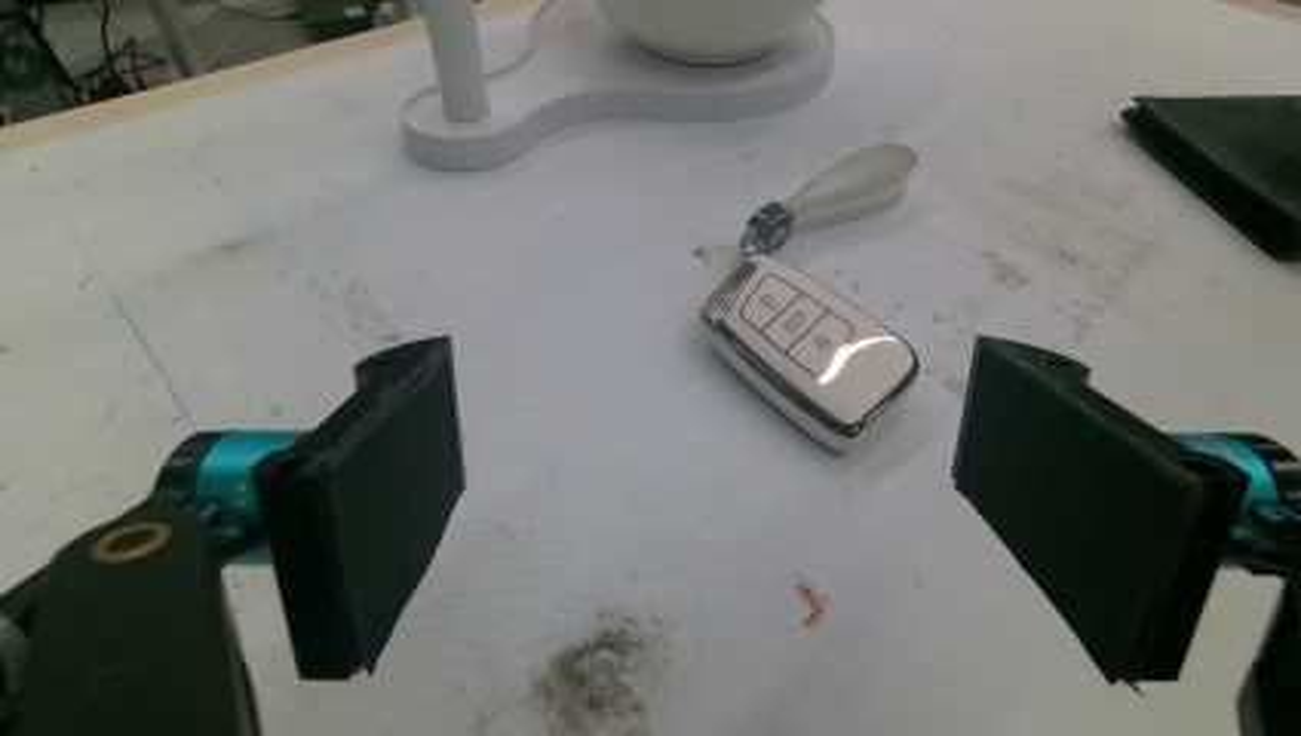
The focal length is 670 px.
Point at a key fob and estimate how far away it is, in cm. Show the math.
Pixel: (814, 354)
Edges: (727, 276), (880, 409)
Apparent size = sqrt((880 - 727)**2 + (409 - 276)**2) = 203 px
Physical size ~ 6.4 cm
Distance from the camera = focal length * physical size / apparent size = 670 * 6.4 / 203 = 21.1 cm
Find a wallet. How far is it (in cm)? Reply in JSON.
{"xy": [1222, 139], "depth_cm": 29.7}
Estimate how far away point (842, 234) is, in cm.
26.7
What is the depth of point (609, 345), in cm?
22.1
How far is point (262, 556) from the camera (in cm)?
7.4
